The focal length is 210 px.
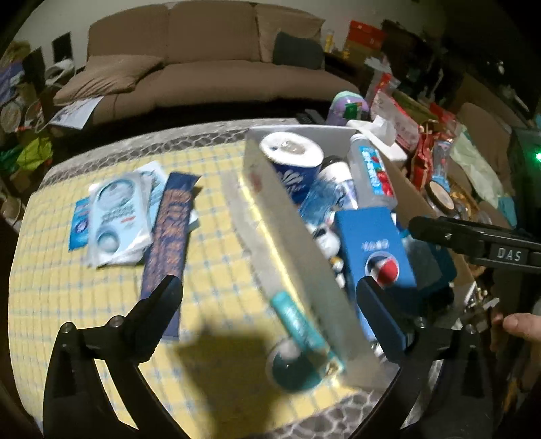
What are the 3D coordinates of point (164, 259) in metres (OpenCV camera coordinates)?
(-0.144, 0.057, 0.259)

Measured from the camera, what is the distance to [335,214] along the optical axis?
0.263 metres

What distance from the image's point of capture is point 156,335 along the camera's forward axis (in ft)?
0.238

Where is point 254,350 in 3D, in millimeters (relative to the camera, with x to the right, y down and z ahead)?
(-19, 168, 226)

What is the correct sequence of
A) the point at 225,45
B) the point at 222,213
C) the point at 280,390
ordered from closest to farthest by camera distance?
the point at 280,390
the point at 222,213
the point at 225,45

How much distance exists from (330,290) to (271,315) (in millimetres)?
105

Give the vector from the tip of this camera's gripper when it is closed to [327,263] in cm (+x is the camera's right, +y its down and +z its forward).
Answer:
(5.6, 0.9, 6.2)

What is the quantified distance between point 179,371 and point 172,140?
486mm

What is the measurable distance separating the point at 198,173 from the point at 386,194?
344 mm

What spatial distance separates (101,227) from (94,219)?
0.096 feet

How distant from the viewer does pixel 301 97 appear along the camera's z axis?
102.1 centimetres

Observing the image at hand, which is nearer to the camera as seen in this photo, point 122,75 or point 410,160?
point 410,160

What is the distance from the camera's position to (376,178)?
0.982 feet

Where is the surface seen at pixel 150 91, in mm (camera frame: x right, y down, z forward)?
(-545, -584, 717)

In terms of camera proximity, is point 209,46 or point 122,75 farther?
point 209,46

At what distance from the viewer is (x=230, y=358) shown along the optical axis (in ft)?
0.705

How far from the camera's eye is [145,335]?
0.212ft

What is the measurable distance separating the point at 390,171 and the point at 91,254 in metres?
0.548

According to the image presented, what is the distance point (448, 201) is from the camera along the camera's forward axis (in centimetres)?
32.5

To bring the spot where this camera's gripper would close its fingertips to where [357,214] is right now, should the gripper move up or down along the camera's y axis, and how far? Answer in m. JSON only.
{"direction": "up", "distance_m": 0.039}

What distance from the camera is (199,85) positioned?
79.6 centimetres

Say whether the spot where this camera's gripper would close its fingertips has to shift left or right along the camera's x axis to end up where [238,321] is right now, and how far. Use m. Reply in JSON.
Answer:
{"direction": "left", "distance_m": 0.039}

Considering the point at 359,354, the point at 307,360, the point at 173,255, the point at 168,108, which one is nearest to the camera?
the point at 359,354

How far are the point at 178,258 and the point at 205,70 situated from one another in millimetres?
1091

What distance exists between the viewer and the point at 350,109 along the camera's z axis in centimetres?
53.6

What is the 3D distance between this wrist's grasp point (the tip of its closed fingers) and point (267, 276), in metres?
0.167

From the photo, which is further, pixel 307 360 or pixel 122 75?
pixel 122 75
